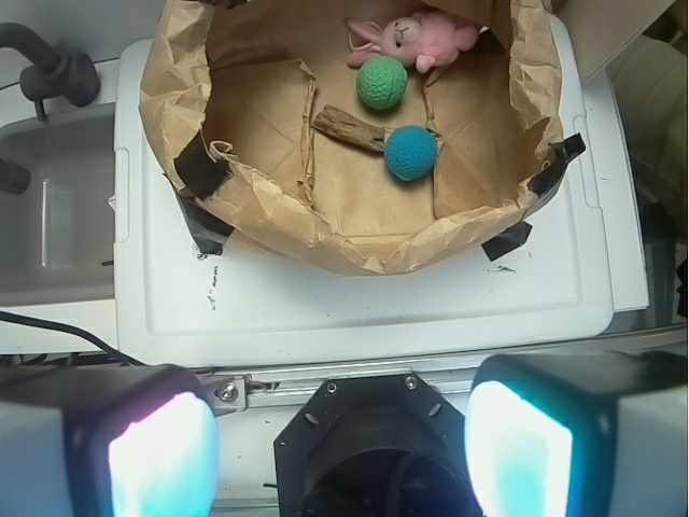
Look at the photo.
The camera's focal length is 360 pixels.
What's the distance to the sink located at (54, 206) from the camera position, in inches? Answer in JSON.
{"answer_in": 12.2}

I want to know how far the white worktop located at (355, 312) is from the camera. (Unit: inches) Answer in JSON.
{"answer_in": 11.4}

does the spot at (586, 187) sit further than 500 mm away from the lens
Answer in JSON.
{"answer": false}

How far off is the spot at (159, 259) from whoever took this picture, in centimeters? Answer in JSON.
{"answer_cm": 29.7}

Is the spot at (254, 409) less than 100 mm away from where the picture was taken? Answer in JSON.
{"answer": false}

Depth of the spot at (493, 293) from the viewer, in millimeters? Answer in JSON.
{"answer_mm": 288}

